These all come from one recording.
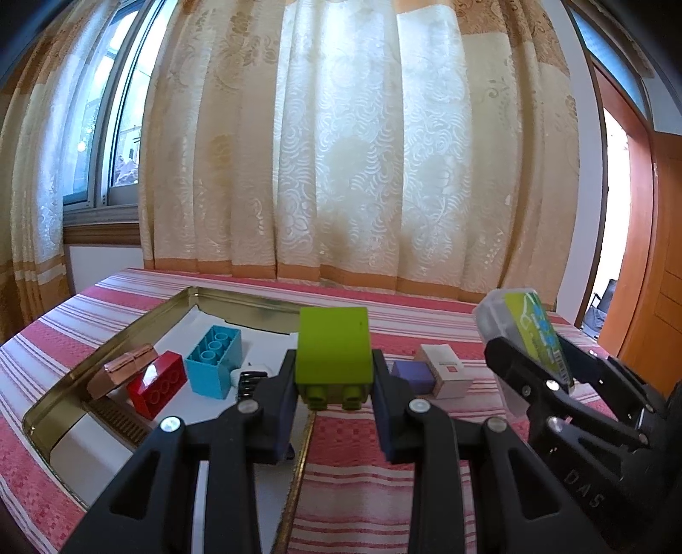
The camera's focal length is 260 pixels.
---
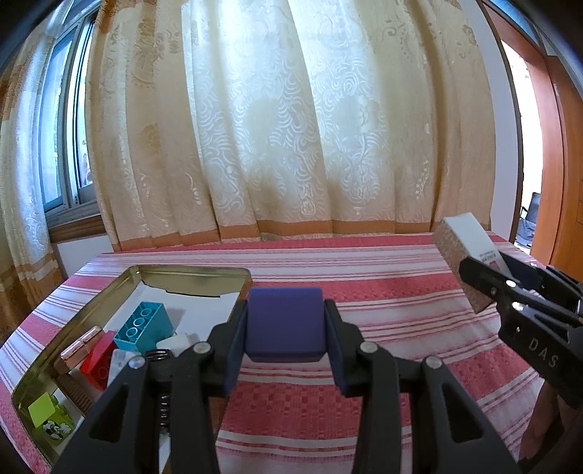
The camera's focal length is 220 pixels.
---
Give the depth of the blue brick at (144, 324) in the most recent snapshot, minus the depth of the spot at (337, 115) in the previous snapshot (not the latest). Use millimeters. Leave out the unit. -250
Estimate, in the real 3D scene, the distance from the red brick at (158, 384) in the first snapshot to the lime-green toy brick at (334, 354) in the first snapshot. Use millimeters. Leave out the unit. 167
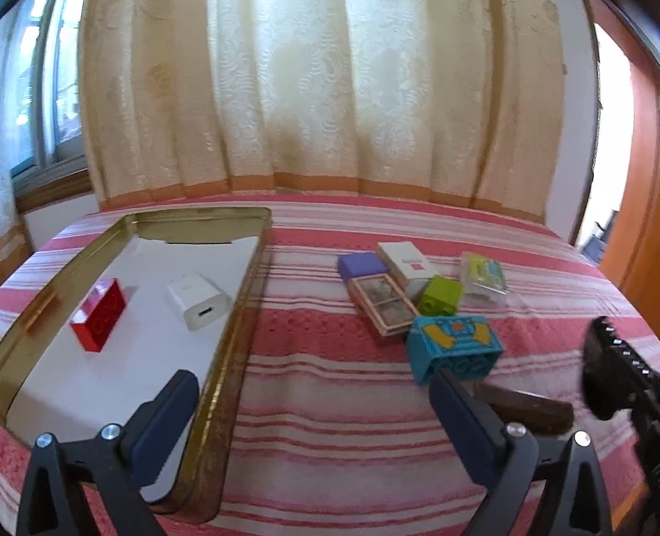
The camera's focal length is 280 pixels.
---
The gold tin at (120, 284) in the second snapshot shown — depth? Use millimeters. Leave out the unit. 251
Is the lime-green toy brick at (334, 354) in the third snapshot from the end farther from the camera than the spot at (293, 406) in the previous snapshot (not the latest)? No.
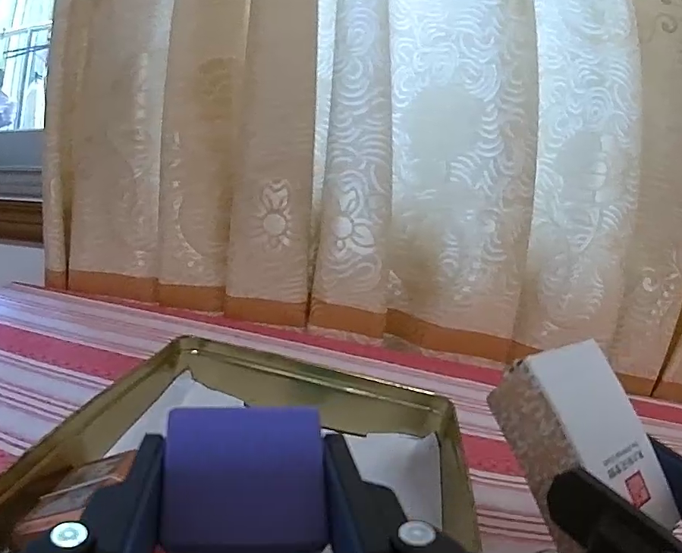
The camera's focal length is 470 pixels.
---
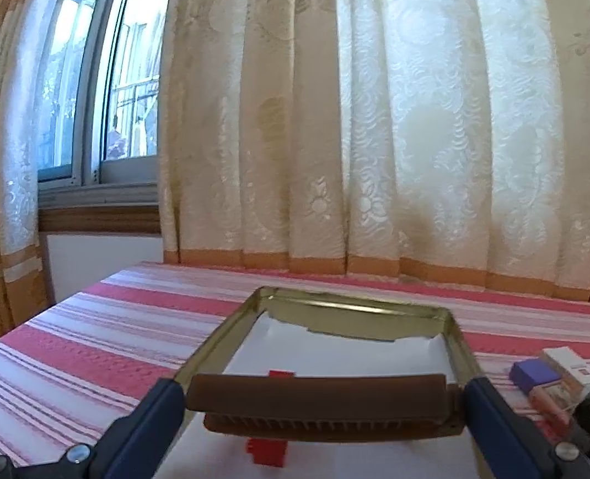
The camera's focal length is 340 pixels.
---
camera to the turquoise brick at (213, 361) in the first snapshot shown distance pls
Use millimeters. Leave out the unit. 200
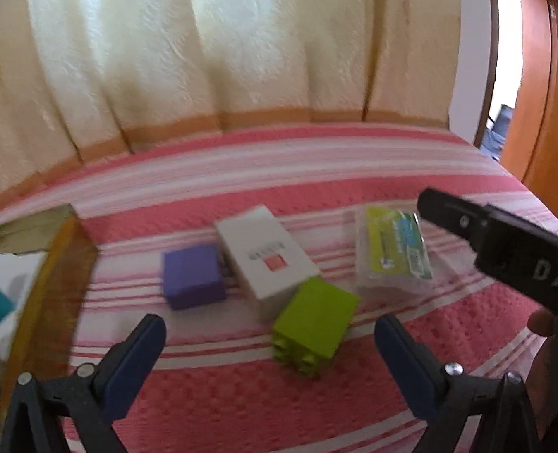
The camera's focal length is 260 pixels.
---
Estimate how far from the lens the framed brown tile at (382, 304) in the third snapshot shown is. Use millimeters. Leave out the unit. 222
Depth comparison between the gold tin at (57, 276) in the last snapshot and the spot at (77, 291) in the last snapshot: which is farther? spot at (77, 291) in the last snapshot
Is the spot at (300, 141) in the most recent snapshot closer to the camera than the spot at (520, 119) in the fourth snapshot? Yes.
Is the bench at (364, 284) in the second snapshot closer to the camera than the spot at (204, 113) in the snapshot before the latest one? Yes.
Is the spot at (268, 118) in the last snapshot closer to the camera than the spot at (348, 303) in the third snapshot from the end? Yes.
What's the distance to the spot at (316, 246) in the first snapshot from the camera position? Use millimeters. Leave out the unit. 499
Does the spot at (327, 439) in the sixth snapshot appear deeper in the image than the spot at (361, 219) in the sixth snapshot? No.
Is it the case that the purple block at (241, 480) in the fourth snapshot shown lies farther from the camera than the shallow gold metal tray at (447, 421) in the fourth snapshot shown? No.
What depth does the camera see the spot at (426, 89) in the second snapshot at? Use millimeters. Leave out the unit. 312
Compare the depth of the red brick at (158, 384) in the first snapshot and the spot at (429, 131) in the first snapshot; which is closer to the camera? red brick at (158, 384) in the first snapshot
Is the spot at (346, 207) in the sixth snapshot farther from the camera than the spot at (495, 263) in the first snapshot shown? No.
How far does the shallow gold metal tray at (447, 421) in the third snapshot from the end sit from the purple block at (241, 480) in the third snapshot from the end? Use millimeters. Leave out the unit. 215
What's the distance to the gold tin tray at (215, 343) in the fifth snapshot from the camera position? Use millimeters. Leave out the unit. 256
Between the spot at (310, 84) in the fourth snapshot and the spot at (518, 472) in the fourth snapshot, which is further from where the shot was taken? spot at (310, 84) in the fourth snapshot
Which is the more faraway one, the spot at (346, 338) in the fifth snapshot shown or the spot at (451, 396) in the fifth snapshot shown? spot at (346, 338) in the fifth snapshot shown
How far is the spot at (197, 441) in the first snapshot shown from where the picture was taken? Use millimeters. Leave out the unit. 63
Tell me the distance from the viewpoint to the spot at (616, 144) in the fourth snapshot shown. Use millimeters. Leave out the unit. 457
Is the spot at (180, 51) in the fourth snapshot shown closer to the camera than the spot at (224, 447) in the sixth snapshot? No.
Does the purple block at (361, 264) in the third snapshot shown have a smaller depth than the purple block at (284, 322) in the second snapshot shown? No.
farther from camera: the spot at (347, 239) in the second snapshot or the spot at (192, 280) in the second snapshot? spot at (347, 239) in the second snapshot
